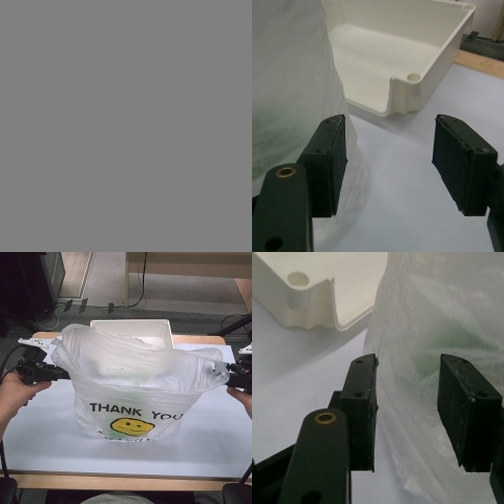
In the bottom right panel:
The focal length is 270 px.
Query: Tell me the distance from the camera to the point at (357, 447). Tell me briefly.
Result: About 0.081 m.
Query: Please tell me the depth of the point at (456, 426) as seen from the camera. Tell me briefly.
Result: Somewhere near 0.088 m.
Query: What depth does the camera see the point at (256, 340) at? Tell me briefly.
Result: Looks like 0.251 m.
